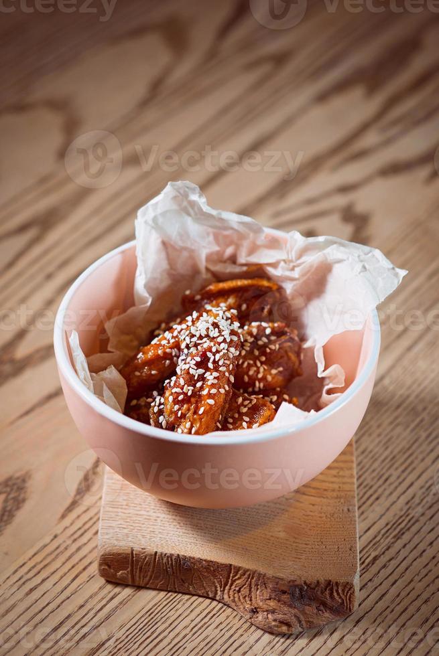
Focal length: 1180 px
Please work out how wide the pink ceramic bowl @ 204,456 is. Reply in plain English. Just about 13.1 centimeters.
How far does the camera sit from the white parchment paper @ 228,254? Reply in plain English. Approximately 60.9 centimeters.
dist the pink ceramic bowl @ 204,456 to the wooden cutting board @ 242,549? Reply in plain English. The distance is about 7.0 centimeters.
